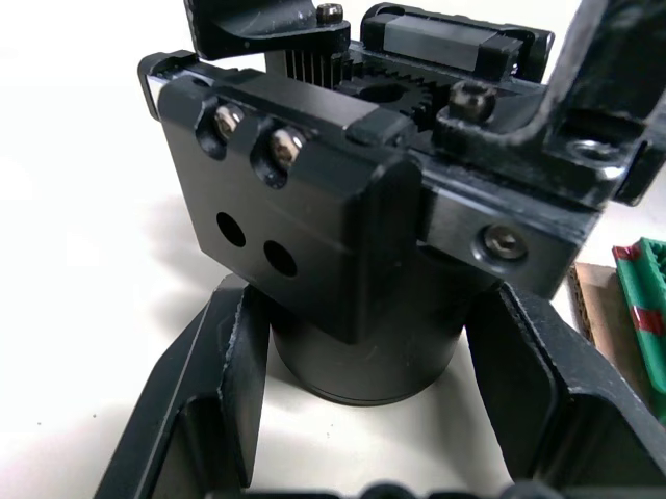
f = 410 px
So how far away from us is point (128, 337) in this picture? Use millimeters. Just the number.
Answer:
99
Which of point (147, 321) and point (493, 339) is at the greater distance from the camera?
Answer:
point (147, 321)
Relative to the camera, is point (532, 29) nearer than point (613, 347)?
Answer:
Yes
Camera-to-point (428, 451) range? Use millimeters. Just the number.
Answer:
83
Camera-to-point (208, 206) range? Use millimeters. Just the number.
Answer:
62
Measure the straight-line distance from point (613, 347) to point (208, 206). Use millimeters. Just the number.
Answer:
99
